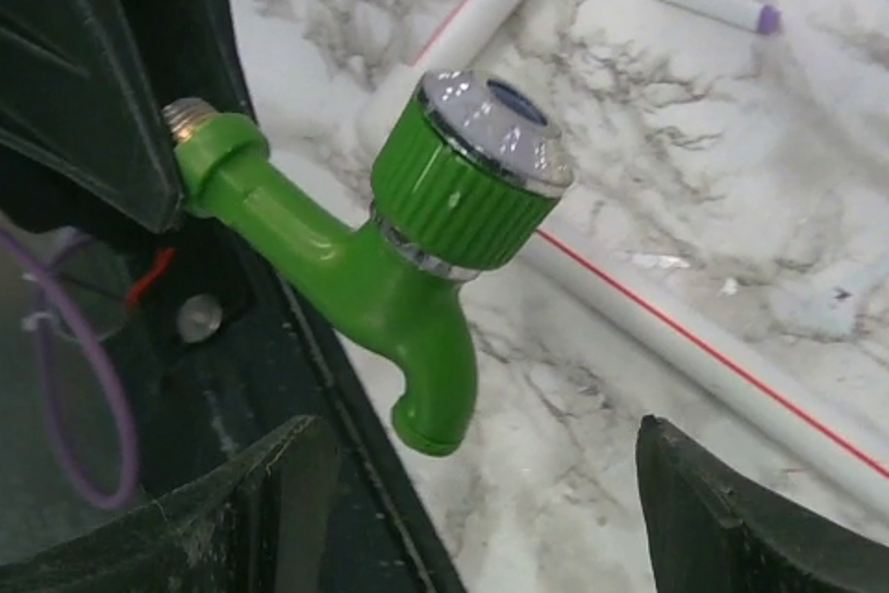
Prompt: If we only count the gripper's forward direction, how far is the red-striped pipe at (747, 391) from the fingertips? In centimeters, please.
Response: 8.8 centimeters

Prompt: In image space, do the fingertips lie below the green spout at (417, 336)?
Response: yes

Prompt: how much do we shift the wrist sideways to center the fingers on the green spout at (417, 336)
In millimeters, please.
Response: left: 15 millimeters

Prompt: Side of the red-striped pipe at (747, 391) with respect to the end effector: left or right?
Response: right

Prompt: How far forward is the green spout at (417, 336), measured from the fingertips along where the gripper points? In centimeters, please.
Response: 2.3 centimeters

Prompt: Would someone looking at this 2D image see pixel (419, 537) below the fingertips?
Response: yes

